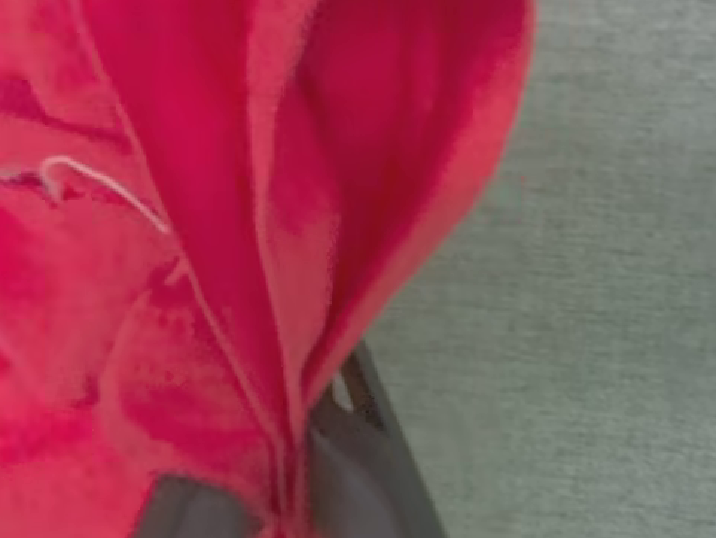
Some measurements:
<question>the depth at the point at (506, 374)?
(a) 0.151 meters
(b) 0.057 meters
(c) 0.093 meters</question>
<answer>(a) 0.151 meters</answer>
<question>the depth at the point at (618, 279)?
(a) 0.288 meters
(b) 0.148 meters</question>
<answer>(b) 0.148 meters</answer>
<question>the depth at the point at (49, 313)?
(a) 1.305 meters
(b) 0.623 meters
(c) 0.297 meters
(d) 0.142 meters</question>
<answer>(d) 0.142 meters</answer>
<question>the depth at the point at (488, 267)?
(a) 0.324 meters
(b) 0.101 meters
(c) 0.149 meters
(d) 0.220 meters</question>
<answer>(c) 0.149 meters</answer>
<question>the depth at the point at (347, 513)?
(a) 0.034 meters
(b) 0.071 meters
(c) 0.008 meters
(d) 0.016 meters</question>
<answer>(b) 0.071 meters</answer>
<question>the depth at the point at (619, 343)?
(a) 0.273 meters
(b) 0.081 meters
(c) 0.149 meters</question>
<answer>(c) 0.149 meters</answer>
